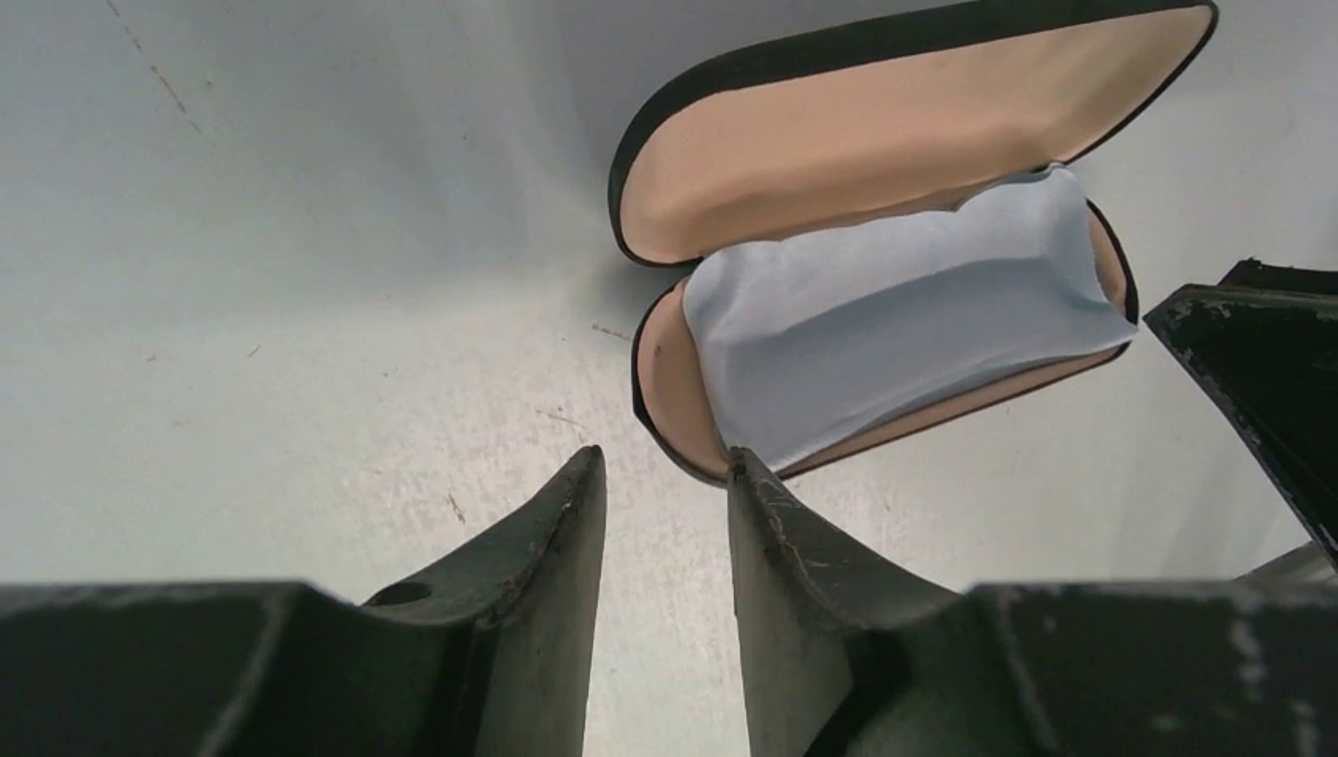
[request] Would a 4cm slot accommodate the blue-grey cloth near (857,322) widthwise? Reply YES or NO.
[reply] NO
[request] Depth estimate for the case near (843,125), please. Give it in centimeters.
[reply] 15.1
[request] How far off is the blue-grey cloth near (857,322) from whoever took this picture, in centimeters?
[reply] 18.8
